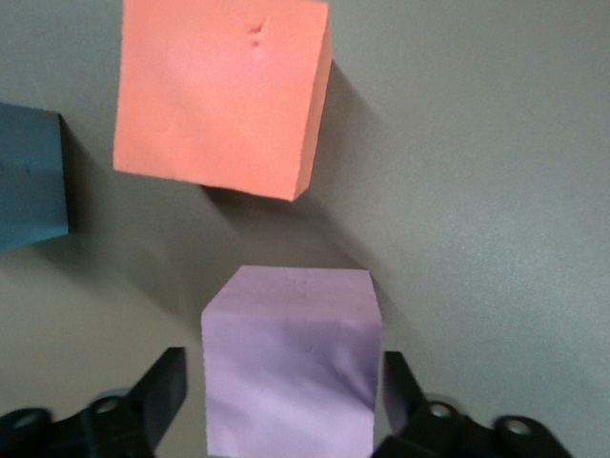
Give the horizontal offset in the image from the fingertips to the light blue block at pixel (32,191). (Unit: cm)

11.6 cm left

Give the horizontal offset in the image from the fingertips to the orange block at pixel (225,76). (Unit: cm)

1.5 cm left

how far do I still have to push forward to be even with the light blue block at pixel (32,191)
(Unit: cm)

approximately 1.1 cm

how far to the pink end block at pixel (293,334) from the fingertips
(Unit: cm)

approximately 4.7 cm

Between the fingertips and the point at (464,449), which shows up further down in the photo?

the point at (464,449)

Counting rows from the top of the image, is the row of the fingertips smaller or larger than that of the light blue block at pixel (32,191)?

larger

